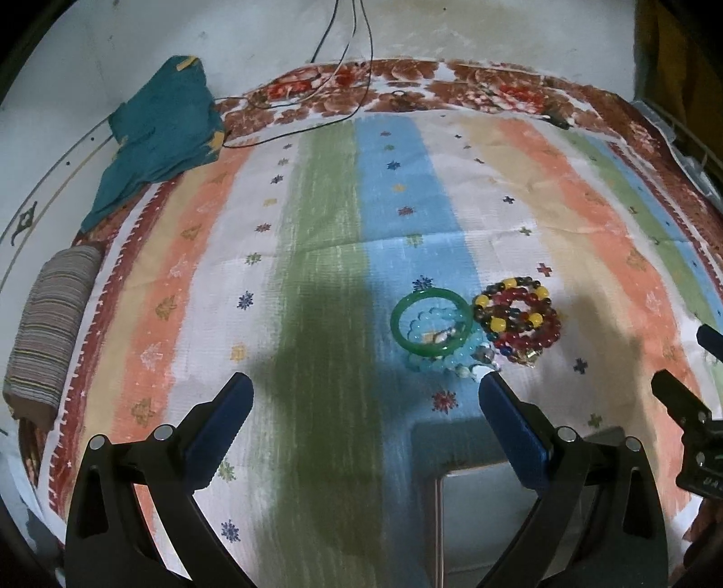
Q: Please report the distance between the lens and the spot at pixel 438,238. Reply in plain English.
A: It's roughly 30.5 cm from the lens.
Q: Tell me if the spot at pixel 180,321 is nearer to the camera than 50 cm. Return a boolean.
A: true
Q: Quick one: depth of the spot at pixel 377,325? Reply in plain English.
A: About 25.6 cm.
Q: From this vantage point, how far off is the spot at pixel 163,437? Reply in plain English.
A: It's 5.9 cm away.
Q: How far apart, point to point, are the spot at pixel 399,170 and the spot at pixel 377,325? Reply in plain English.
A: roughly 26.1 cm
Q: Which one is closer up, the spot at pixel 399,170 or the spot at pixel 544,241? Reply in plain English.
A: The closer one is the spot at pixel 544,241.
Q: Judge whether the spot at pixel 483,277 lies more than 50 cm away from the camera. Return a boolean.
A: false
